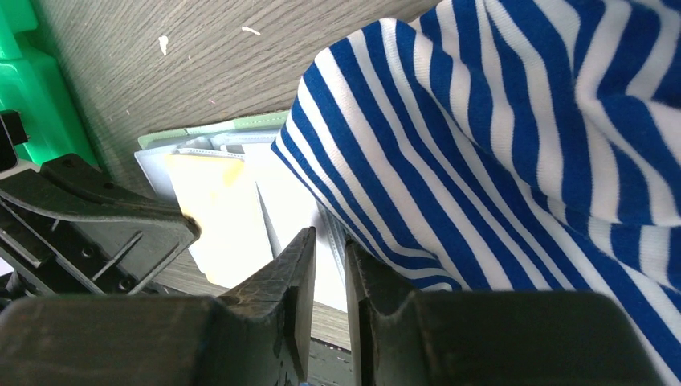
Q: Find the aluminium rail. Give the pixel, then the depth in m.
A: not visible
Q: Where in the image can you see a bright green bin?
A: (32, 89)
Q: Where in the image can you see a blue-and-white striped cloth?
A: (498, 137)
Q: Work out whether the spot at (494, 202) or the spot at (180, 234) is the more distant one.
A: spot at (180, 234)
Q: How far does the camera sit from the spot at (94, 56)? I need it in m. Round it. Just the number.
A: 0.22
